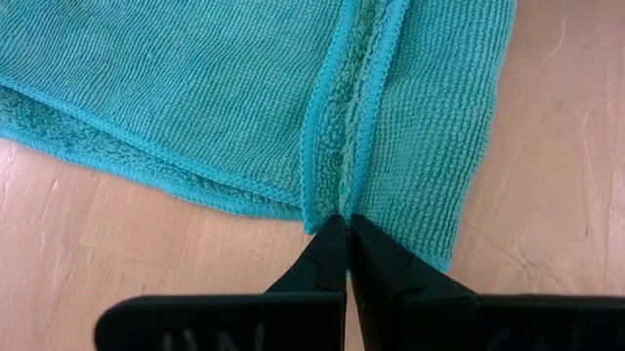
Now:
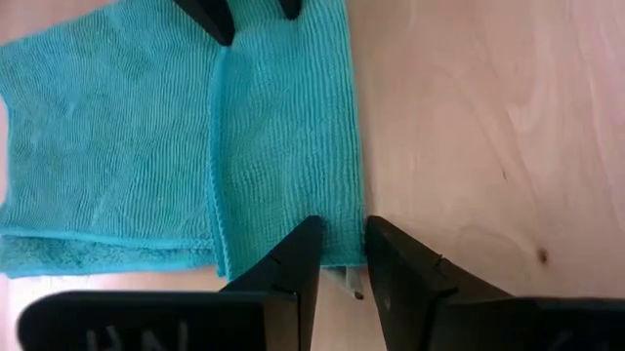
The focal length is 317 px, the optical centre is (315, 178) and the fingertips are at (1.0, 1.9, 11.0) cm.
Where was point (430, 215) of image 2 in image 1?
[503, 239]
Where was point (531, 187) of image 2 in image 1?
[607, 252]
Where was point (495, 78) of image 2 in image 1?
[613, 142]
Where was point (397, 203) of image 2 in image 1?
[476, 216]
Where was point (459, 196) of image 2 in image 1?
[537, 233]
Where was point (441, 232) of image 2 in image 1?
[508, 258]
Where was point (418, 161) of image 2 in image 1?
[509, 185]
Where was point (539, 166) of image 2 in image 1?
[620, 236]
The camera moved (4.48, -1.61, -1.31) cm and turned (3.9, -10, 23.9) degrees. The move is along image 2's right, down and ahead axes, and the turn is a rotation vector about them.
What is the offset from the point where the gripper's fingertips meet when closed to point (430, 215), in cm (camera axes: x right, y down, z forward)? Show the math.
In image 1: (503, 239)
Lens distortion: small
Without the rotation = (503, 239) rotated by (-3.9, 10, -23.9) degrees = (603, 165)
Disparity in x = 603 - 430 = 173 px
Pixels from centre = 603 - 315 = 288 px
Depth = (focal length * move right - pixels from centre * move ahead) / disparity = (317 * 4.48 - 288 * (-1.31)) / 173 = (1420.16 - (-377.28)) / 173 = 1797.44 / 173 = 10.4 cm
Right of the camera = (x - centre x) * depth / focal length = (430 - 315) * 10.4 / 317 = 3.8 cm
Down from the camera = (y - centre y) * depth / focal length = (215 - 178) * 10.4 / 317 = 1.2 cm
From the fingertips = (right, down, depth) - fingertips = (3.8, 1.2, 10.4) - (1.0, 1.9, 11.0) = (2.8, -0.7, -0.6) cm
Would the fingertips close on that exact spot? maybe
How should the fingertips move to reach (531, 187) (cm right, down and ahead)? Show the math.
In image 1: (607, 252)
Lens distortion: small
Without the rotation = (607, 252) rotated by (-3.9, 10, -23.9) degrees = (743, 126)
Disparity in x = 743 - 531 = 212 px
Pixels from centre = 743 - 315 = 428 px
Depth = (focal length * move right - pixels from centre * move ahead) / disparity = (317 * 4.48 - 428 * (-1.31)) / 212 = (1420.16 - (-560.68)) / 212 = 1980.84 / 212 = 9.3 cm
Right of the camera = (x - centre x) * depth / focal length = (531 - 315) * 9.3 / 317 = 6.3 cm
Down from the camera = (y - centre y) * depth / focal length = (187 - 178) * 9.3 / 317 = 0.3 cm
From the fingertips = (right, down, depth) - fingertips = (6.3, 0.3, 9.3) - (1.0, 1.9, 11.0) = (5.3, -1.6, -1.7) cm
Would the fingertips close on that exact spot? no
